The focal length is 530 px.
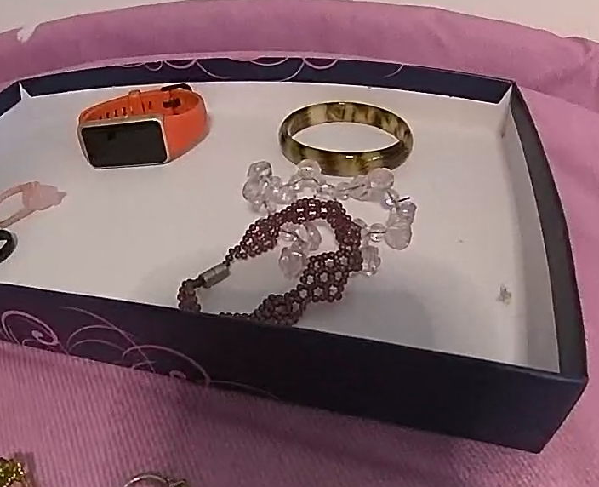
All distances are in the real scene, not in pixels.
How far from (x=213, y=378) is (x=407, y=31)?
267mm

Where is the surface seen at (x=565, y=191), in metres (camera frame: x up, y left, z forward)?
(0.031, -0.124, 0.221)

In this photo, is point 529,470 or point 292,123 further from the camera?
point 292,123

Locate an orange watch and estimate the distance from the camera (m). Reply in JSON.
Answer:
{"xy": [139, 127], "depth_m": 0.228}

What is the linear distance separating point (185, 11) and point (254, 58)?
12.4 centimetres

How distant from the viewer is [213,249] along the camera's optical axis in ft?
0.616

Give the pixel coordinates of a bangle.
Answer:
(347, 141)

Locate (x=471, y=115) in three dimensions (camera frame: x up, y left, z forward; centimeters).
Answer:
(6.9, -9.0, 25.5)

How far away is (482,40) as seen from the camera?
11.83 inches

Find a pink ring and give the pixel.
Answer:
(24,199)

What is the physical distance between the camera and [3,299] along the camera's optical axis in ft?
0.449

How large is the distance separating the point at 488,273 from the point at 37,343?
0.154 meters

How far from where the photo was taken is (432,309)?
162 millimetres

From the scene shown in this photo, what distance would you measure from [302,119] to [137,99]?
92mm

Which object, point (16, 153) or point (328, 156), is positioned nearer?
point (328, 156)

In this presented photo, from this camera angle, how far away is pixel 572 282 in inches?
5.08

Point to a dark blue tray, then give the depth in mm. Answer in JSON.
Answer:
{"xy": [190, 358], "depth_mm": 132}

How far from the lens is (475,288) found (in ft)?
0.556

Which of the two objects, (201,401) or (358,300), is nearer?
(201,401)

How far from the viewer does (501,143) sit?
25.0cm

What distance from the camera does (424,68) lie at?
251 millimetres
